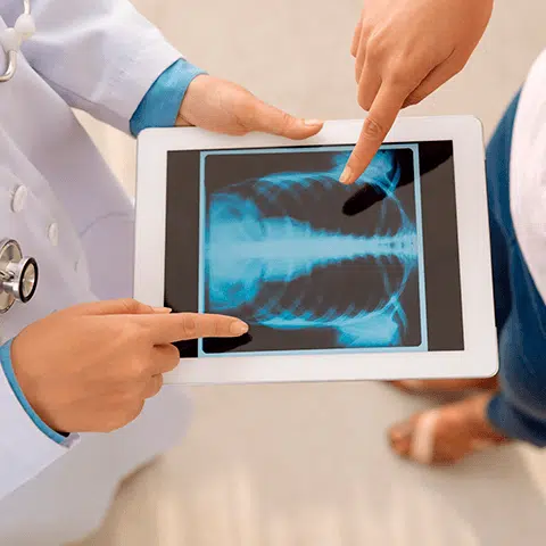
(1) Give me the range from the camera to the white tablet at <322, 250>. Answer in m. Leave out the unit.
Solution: 0.689
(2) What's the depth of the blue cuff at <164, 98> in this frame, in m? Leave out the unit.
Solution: 0.740
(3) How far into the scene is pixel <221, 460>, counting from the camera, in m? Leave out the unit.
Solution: 1.101
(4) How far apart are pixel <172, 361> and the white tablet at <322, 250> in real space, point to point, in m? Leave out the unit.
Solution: 0.126
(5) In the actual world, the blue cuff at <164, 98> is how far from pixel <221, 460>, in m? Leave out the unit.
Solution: 0.488
